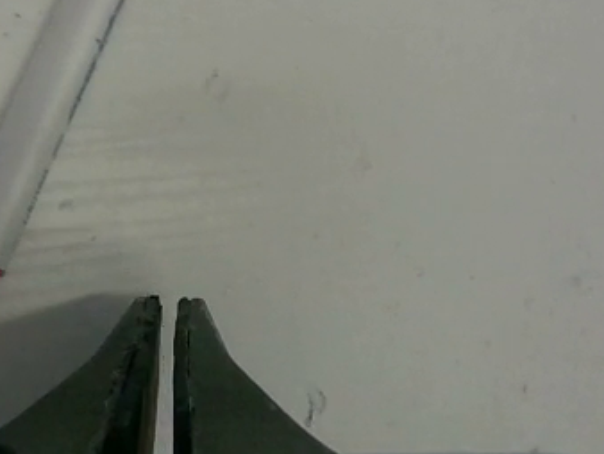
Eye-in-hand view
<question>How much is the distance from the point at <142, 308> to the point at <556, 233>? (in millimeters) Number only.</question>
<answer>157</answer>
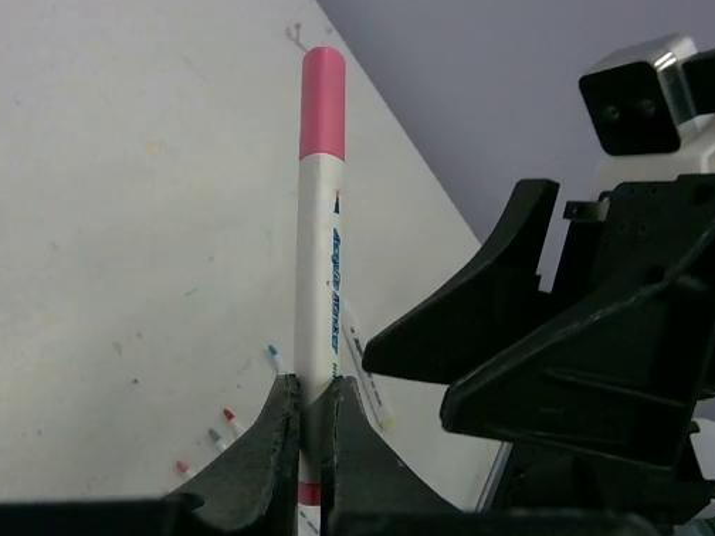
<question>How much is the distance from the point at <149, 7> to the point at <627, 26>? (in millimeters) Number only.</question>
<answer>459</answer>
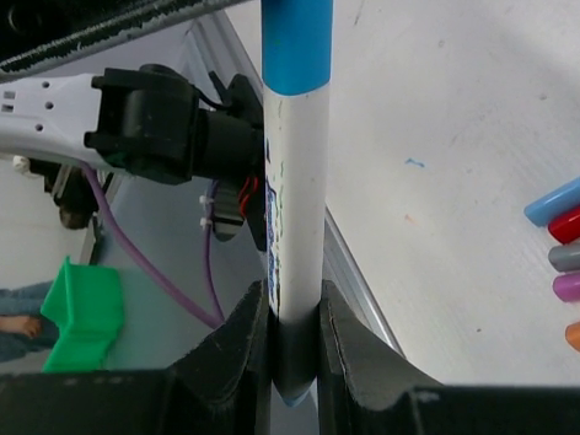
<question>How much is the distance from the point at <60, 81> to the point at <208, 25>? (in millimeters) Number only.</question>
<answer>299</answer>
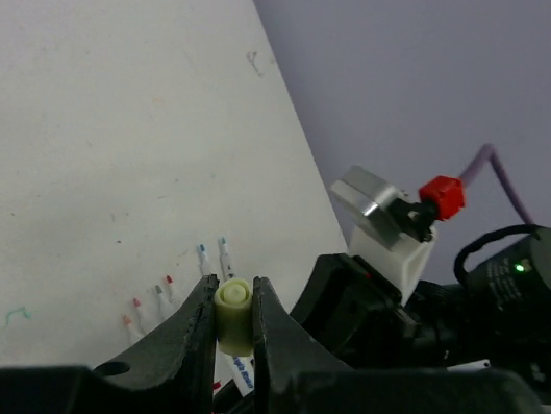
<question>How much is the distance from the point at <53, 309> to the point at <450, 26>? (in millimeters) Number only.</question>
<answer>663</answer>
